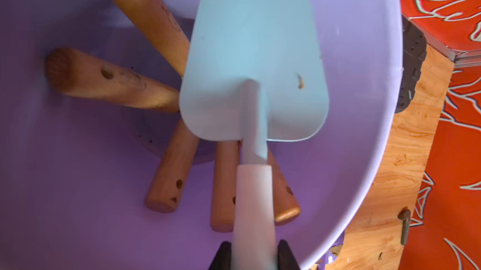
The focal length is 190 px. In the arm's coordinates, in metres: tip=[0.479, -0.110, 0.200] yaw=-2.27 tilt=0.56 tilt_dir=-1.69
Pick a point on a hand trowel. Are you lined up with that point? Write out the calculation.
Hand trowel: at (253, 71)
Where the gripper would land: (227, 216)
Error right in the picture ≈ 0.014 m
Error up in the picture ≈ 0.088 m
Picture right, in the arm's axes = (cos(yaw), sin(yaw)) = (cos(-2.27), sin(-2.27)) = (-0.644, -0.765)
Picture up, in the arm's axes = (-sin(yaw), cos(yaw)) = (0.765, -0.644)
Move = error right × picture right + error up × picture up = 0.014 × (-0.644, -0.765) + 0.088 × (0.765, -0.644) = (0.058, -0.067) m
New position = tip + move = (0.479, -0.110) + (0.058, -0.067) = (0.537, -0.177) m
Length of the move = √(0.058² + (-0.067)²) = 0.089 m
Lined up (within 0.02 m)? 0.089 ≥ 0.02, so no
